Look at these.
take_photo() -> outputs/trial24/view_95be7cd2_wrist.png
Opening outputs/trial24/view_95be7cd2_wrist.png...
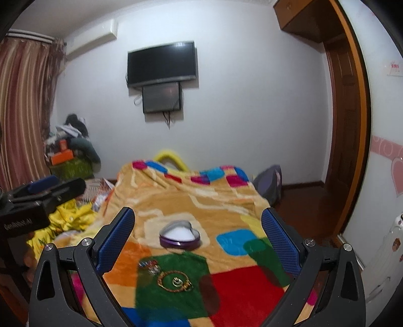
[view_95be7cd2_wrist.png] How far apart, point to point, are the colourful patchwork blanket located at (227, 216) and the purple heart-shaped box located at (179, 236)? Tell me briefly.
It's about 175 millimeters.
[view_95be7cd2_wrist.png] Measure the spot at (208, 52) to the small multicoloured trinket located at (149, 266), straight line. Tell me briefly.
My estimate is 1732 millimeters.
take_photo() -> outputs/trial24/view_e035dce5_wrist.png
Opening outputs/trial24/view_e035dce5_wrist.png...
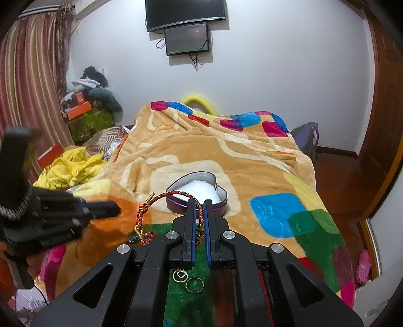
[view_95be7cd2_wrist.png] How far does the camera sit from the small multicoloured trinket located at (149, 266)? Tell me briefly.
That's 278 millimeters.
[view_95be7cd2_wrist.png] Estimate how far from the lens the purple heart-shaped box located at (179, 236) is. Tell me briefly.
369 millimeters, roughly.
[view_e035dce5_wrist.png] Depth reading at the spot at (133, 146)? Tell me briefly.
Roughly 598 millimeters.
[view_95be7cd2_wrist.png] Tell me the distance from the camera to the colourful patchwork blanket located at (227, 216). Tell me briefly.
Its depth is about 471 millimeters.
